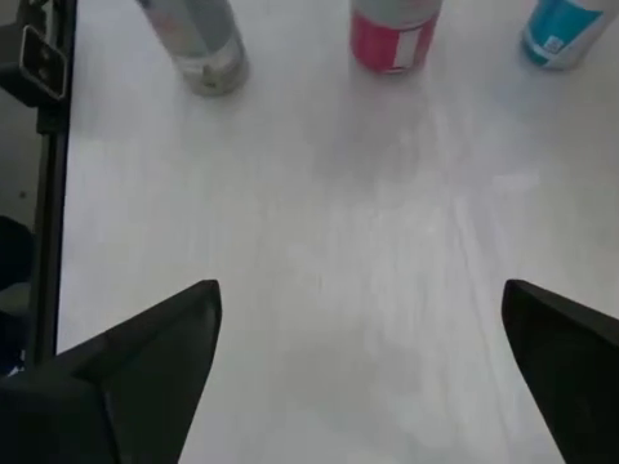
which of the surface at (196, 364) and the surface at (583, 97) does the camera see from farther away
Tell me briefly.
The surface at (583, 97).
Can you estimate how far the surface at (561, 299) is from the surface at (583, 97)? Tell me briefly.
About 30.8 cm, straight-line.
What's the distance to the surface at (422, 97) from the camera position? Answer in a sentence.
It's about 33.0 cm away.
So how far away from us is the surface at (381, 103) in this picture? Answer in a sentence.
It's 33.2 cm away.
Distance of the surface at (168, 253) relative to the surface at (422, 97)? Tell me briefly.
Best guess: 23.2 cm.
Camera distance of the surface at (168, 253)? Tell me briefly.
Around 31.4 cm.
